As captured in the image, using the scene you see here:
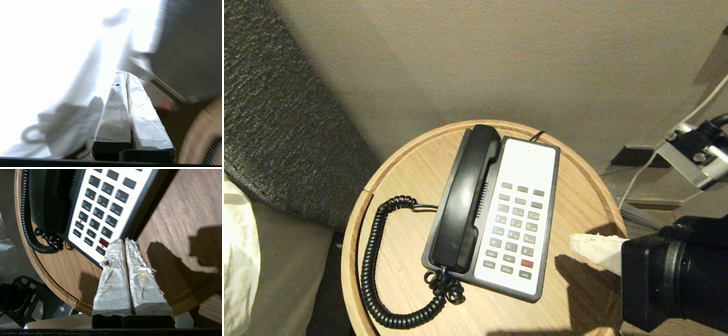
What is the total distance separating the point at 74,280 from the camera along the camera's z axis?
0.276 m

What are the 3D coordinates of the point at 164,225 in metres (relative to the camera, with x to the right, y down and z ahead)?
(0.066, -0.033, 0.183)

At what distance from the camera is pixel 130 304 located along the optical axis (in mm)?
76

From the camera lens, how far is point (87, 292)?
0.266m

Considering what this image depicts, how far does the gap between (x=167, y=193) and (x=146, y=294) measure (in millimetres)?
138

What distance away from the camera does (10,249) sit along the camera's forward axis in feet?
1.800

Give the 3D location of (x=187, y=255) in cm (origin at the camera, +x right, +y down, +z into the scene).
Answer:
(9.0, 0.3, 17.5)

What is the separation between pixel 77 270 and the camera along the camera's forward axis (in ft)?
0.882

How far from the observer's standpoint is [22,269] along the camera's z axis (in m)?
0.626

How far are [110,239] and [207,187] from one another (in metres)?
0.117

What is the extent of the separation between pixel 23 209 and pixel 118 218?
23.4 cm

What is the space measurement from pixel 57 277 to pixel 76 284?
0.048m

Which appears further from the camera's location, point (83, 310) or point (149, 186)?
point (83, 310)

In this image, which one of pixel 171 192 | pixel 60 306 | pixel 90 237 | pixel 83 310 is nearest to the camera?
pixel 171 192

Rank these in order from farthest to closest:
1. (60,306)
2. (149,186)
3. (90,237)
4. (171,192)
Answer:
(60,306)
(90,237)
(171,192)
(149,186)

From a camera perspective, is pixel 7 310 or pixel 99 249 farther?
pixel 7 310

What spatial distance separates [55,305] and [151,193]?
47.3 centimetres

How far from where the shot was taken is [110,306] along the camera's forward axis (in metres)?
0.075

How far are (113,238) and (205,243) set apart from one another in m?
0.104

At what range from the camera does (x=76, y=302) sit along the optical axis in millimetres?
276

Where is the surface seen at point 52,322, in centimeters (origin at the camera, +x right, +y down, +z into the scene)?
(-11.4, 13.6, 28.7)

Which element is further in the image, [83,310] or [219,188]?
[83,310]

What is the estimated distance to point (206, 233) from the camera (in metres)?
0.162
